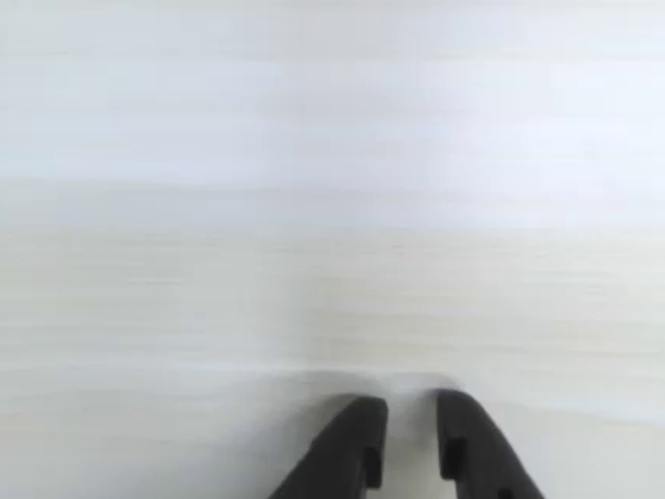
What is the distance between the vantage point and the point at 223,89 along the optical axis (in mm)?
119

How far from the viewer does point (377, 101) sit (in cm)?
11.9

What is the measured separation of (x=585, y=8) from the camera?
11.8 centimetres

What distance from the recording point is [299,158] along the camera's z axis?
119 millimetres

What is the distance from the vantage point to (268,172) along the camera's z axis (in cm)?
11.9

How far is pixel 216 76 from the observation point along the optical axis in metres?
0.119

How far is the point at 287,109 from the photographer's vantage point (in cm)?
11.9
